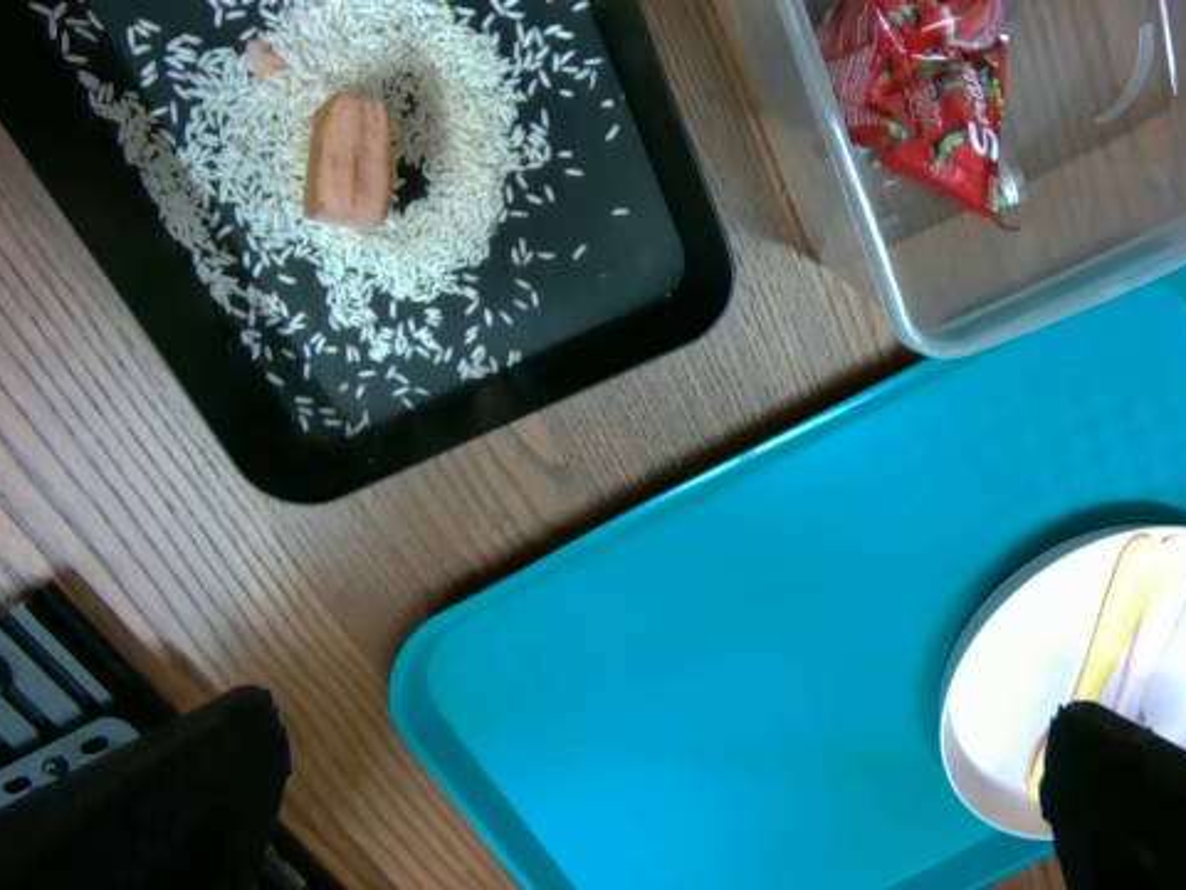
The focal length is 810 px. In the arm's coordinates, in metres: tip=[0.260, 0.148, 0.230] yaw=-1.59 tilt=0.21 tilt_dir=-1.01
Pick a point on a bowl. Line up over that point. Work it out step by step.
Bowl: at (1019, 651)
Spot straight below the gripper: (563, 333)
Gap right in the picture ≈ 0.220 m
Gap up in the picture ≈ -0.166 m
Picture right, in the arm's axes = (cos(yaw), sin(yaw)) = (cos(-1.59), sin(-1.59)) = (-0.019, -1.000)
Picture up, in the arm's axes = (-sin(yaw), cos(yaw)) = (1.000, -0.019)
Move = gap right * picture right + gap up * picture up = 0.220 * (-0.019, -1.000) + (-0.166) * (1.000, -0.019) = (-0.170, -0.217) m
Goal = tip + move = (0.260, 0.148) + (-0.170, -0.217) = (0.090, -0.069) m
Length of the move = sqrt((-0.170)^2 + (-0.217)^2) = 0.276 m
Already lined up (within 0.02 m)? 0.276 >= 0.02, so no
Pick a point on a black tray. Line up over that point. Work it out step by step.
Black tray: at (606, 332)
Spot straight below the gripper: (563, 333)
Gap right in the picture ≈ 0.017 m
Gap up in the picture ≈ 0.000 m
Picture right, in the arm's axes = (cos(yaw), sin(yaw)) = (cos(-1.59), sin(-1.59)) = (-0.019, -1.000)
Picture up, in the arm's axes = (-sin(yaw), cos(yaw)) = (1.000, -0.019)
Move = gap right * picture right + gap up * picture up = 0.017 * (-0.019, -1.000) + 0.000 * (1.000, -0.019) = (0.000, -0.017) m
Goal = tip + move = (0.260, 0.148) + (0.000, -0.017) = (0.260, 0.131) m
Length of the move = sqrt(0.000^2 + (-0.017)^2) = 0.017 m
Already lined up (within 0.02 m)? 0.017 < 0.02, so yes
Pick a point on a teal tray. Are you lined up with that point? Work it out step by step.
Teal tray: at (668, 703)
Spot straight below the gripper: (563, 333)
Gap right in the picture ≈ 0.043 m
Gap up in the picture ≈ -0.179 m
Picture right, in the arm's axes = (cos(yaw), sin(yaw)) = (cos(-1.59), sin(-1.59)) = (-0.019, -1.000)
Picture up, in the arm's axes = (-sin(yaw), cos(yaw)) = (1.000, -0.019)
Move = gap right * picture right + gap up * picture up = 0.043 * (-0.019, -1.000) + (-0.179) * (1.000, -0.019) = (-0.180, -0.040) m
Goal = tip + move = (0.260, 0.148) + (-0.180, -0.040) = (0.080, 0.108) m
Length of the move = sqrt((-0.180)^2 + (-0.040)^2) = 0.184 m
Lined up (within 0.02 m)? 0.184 >= 0.02, so no
